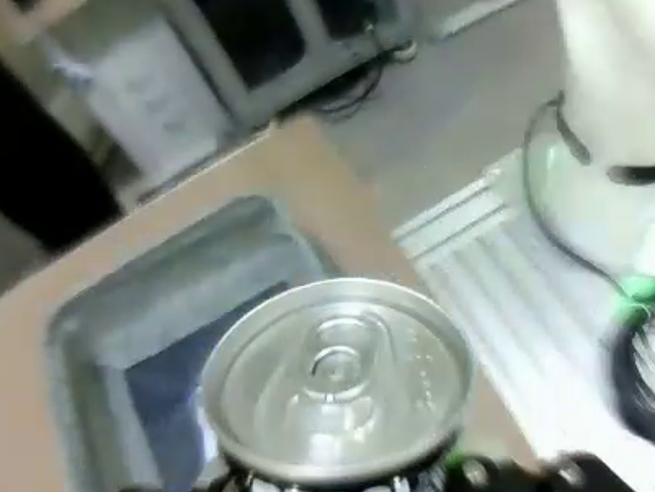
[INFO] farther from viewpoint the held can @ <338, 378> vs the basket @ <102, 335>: basket
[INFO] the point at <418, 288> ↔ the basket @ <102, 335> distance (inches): 10.4
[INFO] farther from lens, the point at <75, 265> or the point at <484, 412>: point at <75, 265>
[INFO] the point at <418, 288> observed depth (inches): 17.9
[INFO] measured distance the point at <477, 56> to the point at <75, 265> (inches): 57.3
